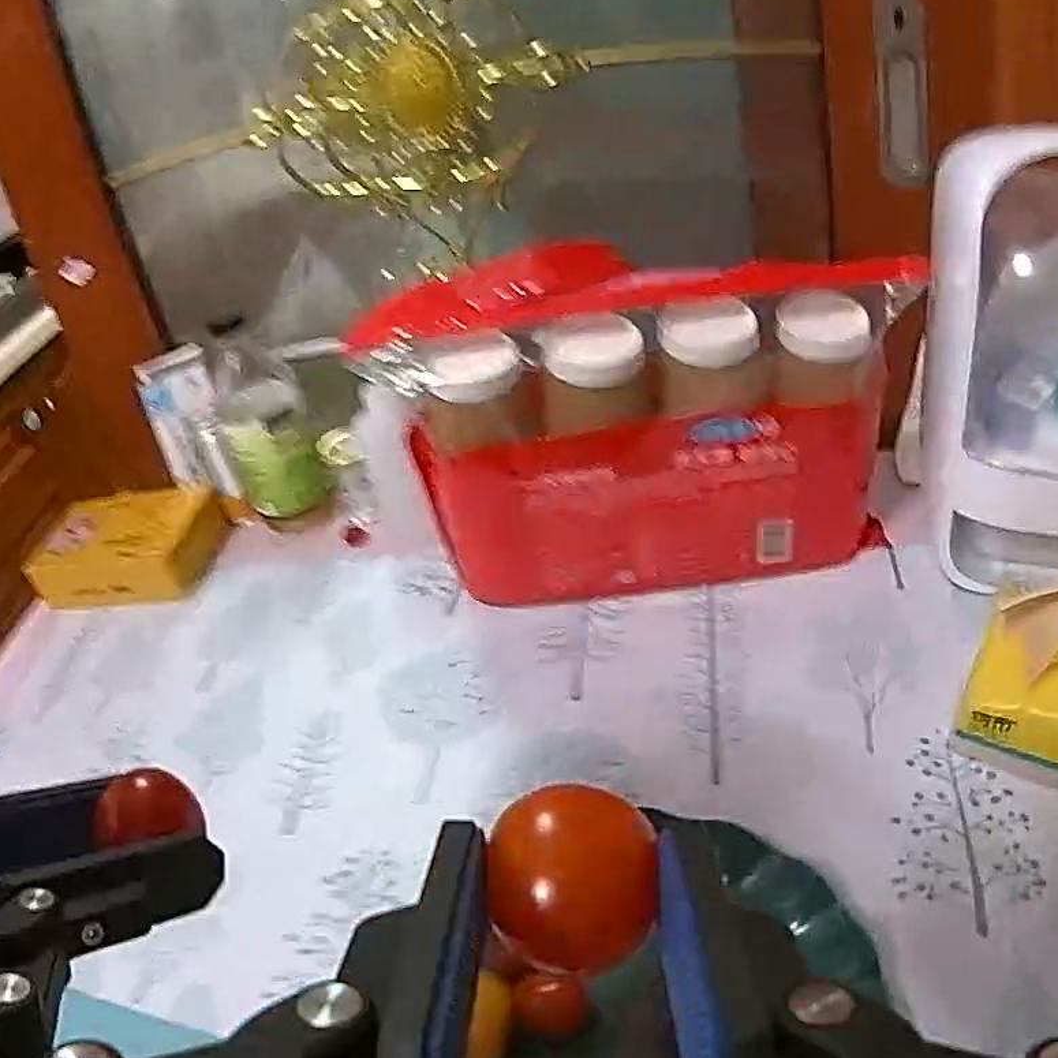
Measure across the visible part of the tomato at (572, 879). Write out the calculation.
Actual size ≈ 2.7 cm
Endpoints: (572, 785), (572, 971)
Size in the image = 971 - 785 = 186 px
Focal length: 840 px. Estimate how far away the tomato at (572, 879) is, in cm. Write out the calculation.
Depth = focal length · actual size / size in the image = 840 · 2.7 / 186 = 12.2 cm
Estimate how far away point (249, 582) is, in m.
0.659
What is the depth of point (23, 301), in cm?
143.8
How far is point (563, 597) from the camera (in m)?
0.572
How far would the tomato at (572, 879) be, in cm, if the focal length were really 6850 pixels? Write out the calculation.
Depth = focal length · actual size / size in the image = 6850 · 2.7 / 186 = 99.4 cm
